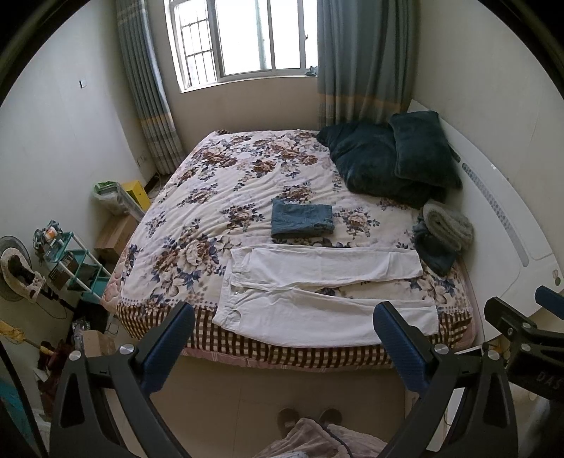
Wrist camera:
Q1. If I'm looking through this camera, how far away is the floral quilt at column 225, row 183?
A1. 4.2 ft

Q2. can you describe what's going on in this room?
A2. it's a bedroom seen from above, with a big floral-covered bed under a bright window with long curtains. a white long-sleeved garment is laid out on the bed near some folded dark fabric and a dark bundle of bedding. a fan, a small teal rack and some boxes sit along the left side, and black gripper parts show at the edges.

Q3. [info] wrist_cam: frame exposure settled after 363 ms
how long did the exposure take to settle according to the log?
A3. 363 ms

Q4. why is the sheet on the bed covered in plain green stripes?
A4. it's not striped green, it's a pale sheet with a brownish floral print.

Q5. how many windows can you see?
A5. just one

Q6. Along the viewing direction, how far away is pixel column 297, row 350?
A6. 2.2 ft

